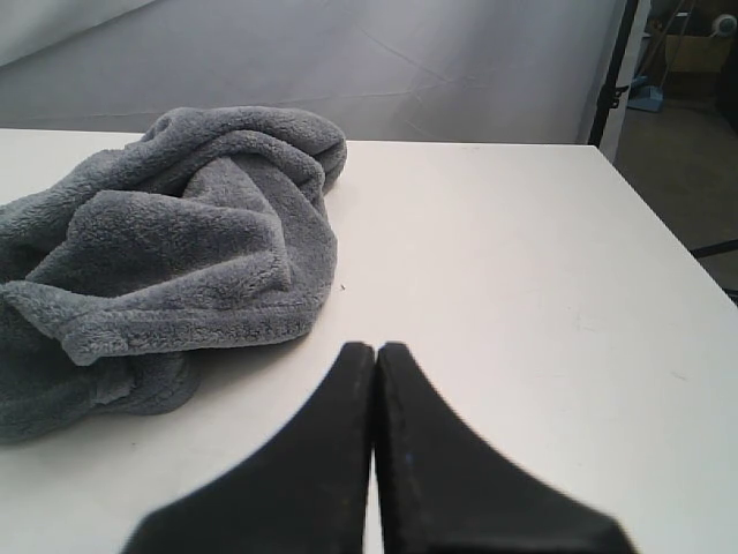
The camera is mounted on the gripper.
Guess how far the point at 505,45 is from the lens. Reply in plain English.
The point at 505,45 is at a depth of 103 centimeters.

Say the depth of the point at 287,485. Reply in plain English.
The photo places the point at 287,485 at a depth of 6 centimeters.

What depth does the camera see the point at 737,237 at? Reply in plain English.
Relative to the camera, the point at 737,237 sits at a depth of 204 centimeters.

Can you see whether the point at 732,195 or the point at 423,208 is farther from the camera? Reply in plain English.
Looking at the point at 732,195 and the point at 423,208, the one further back is the point at 732,195.

